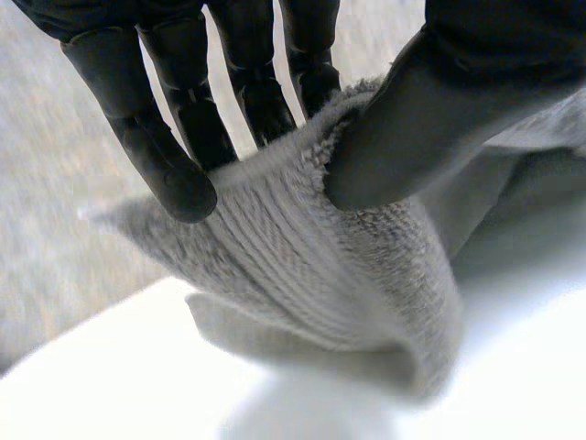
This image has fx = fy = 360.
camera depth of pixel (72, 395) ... 38 cm
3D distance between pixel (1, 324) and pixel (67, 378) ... 21 cm
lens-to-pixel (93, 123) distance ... 53 cm
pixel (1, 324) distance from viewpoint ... 53 cm
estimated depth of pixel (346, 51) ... 64 cm
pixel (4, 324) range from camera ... 53 cm
